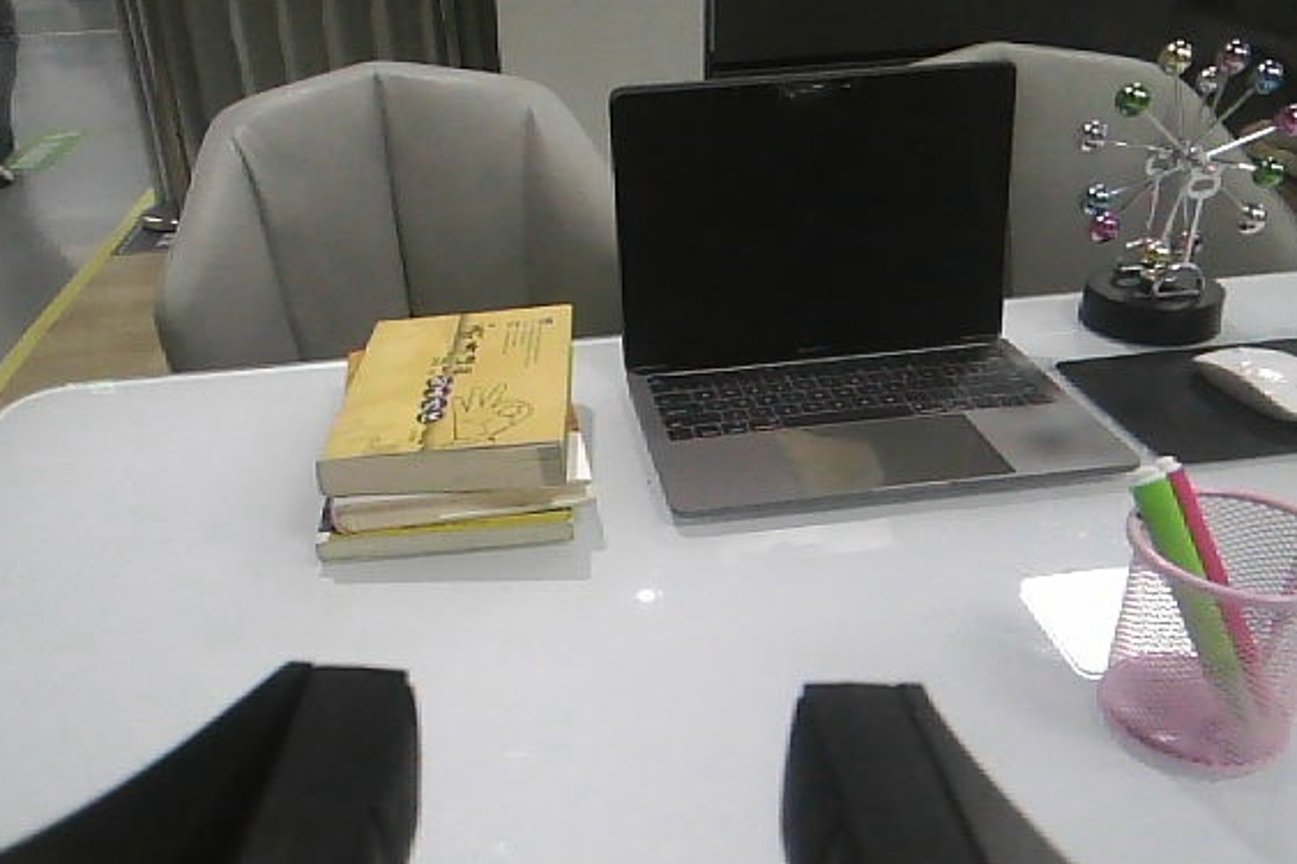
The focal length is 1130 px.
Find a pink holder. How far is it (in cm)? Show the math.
Location: (1212, 657)
Edges: (1201, 764), (1248, 494)
Size in the image = sqrt((1248 - 1201)**2 + (764 - 494)**2) = 274 px
Actual size ~ 12.3 cm
Depth = focal length * actual size / size in the image = 1130 * 12.3 / 274 = 50.7 cm
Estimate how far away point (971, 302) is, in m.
0.883
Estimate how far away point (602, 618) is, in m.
0.617
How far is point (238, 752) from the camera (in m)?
0.097
